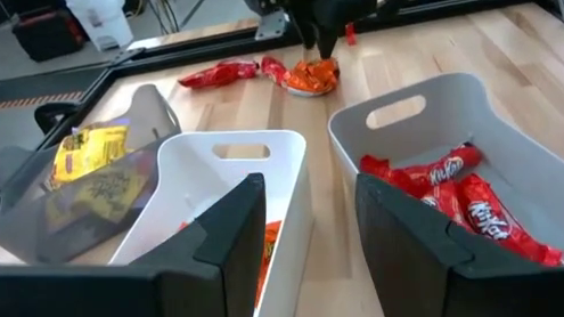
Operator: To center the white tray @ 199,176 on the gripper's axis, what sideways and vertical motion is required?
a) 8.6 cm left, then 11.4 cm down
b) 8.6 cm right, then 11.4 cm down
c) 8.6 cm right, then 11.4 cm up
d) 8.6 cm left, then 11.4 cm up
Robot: a) 8.6 cm left, then 11.4 cm down
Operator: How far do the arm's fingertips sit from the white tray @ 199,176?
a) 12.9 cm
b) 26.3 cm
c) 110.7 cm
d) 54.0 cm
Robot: b) 26.3 cm
